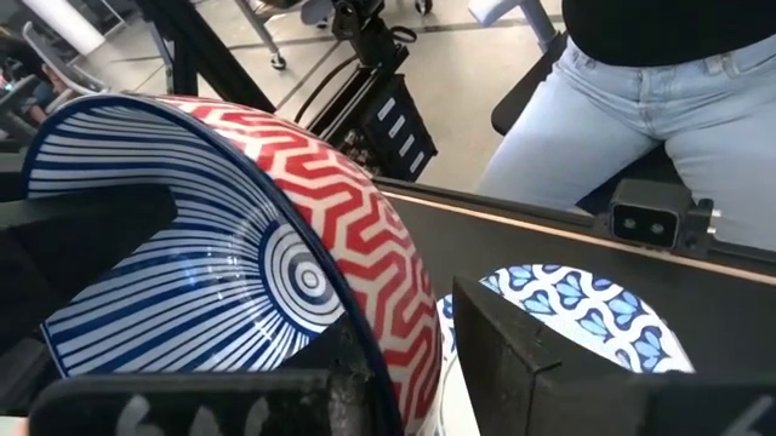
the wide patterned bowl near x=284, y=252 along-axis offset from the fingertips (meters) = 0.026
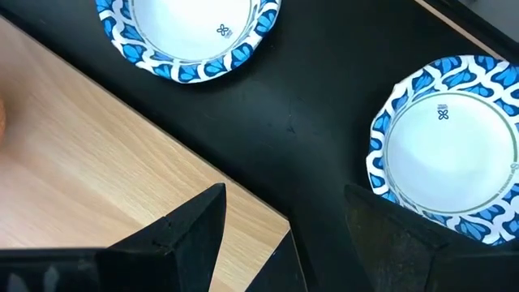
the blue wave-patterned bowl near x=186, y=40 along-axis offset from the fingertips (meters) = 0.215
